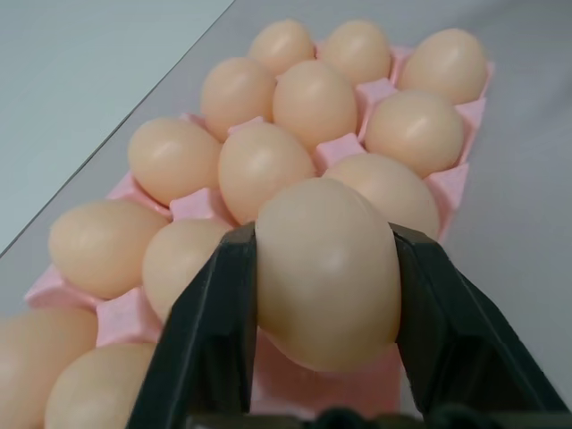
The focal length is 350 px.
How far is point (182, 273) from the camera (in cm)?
10.2
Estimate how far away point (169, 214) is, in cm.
15.2
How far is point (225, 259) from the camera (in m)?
0.075
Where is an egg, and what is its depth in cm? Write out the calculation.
Position in the image: (98, 241)
Edge pixels: (81, 288), (120, 200)
Span in the image = √((120 − 81)² + (288 − 200)²) = 96 px
Real span ≈ 3.5 cm
Depth = focal length × real span ÷ span in the image = 350 × 3.5 ÷ 96 = 12.8 cm
